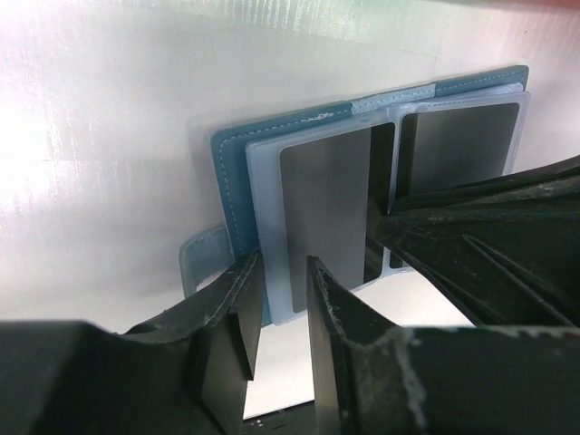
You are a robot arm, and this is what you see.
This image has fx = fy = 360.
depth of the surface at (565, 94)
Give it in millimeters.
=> approximately 190 mm
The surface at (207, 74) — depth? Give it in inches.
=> approximately 4.7 in
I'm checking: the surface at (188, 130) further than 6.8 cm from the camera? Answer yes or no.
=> yes
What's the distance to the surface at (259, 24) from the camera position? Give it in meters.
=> approximately 0.117 m
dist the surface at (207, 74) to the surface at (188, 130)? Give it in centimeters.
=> approximately 2.0 cm
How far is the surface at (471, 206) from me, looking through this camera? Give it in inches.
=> approximately 5.2 in
